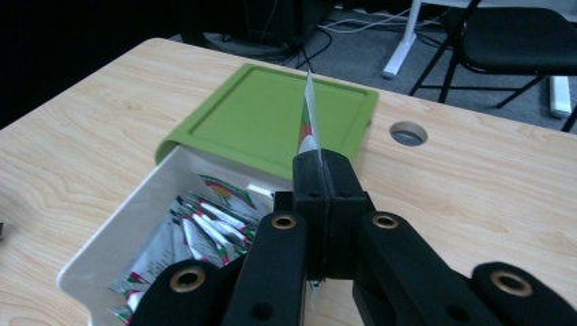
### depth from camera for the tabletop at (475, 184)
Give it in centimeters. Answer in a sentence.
The tabletop at (475, 184) has a depth from the camera of 34.4 centimeters.

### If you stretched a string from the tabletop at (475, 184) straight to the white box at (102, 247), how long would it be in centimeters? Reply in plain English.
Straight-line distance, the tabletop at (475, 184) to the white box at (102, 247): 37.5 centimeters.

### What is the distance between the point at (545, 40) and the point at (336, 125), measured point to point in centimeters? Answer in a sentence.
The distance from the point at (545, 40) to the point at (336, 125) is 104.8 centimeters.

